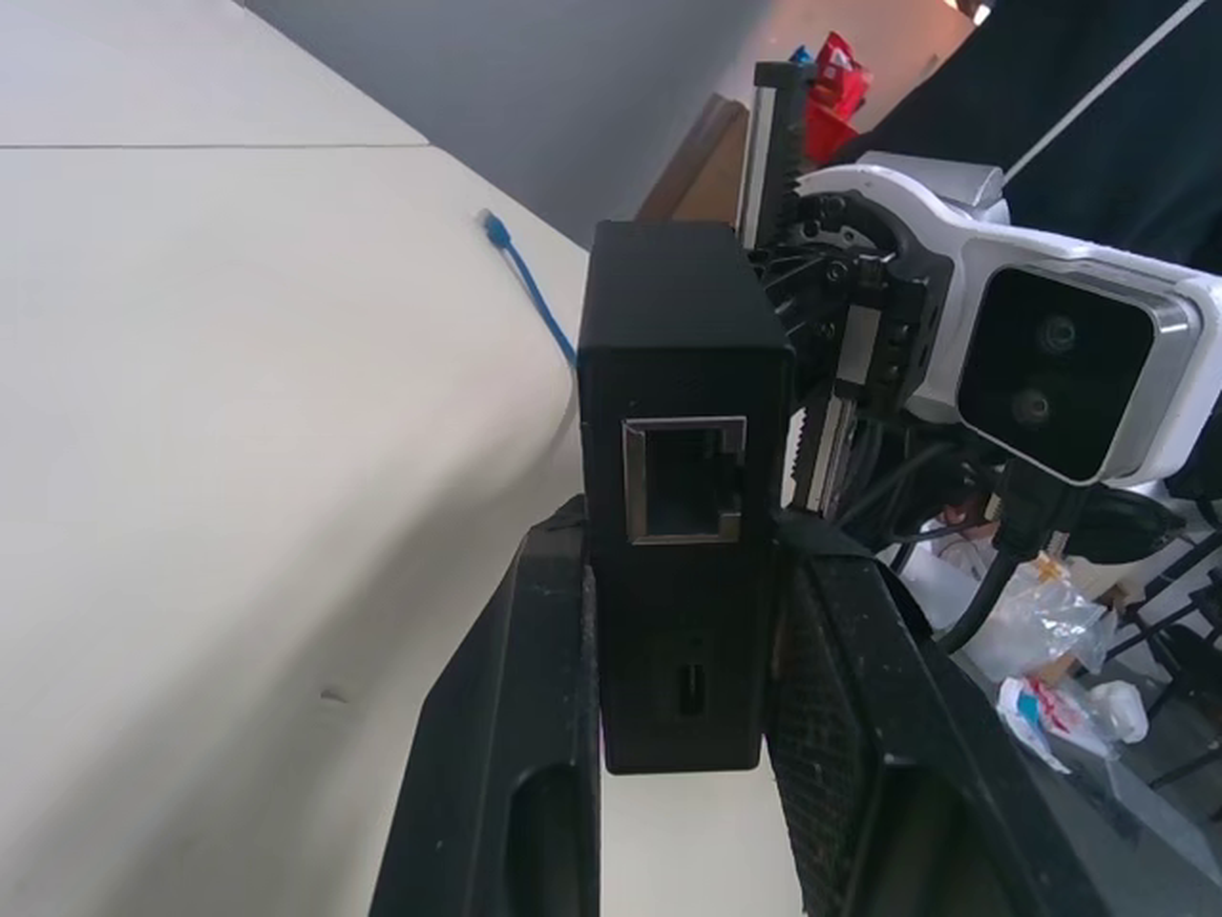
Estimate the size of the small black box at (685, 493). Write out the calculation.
Real size: about 7.4 cm
Edge pixels: (685, 224), (685, 768)
Size in pixels = 768 - 224 = 544 px
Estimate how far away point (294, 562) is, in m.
0.210
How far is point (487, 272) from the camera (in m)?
0.464
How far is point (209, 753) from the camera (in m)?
0.158
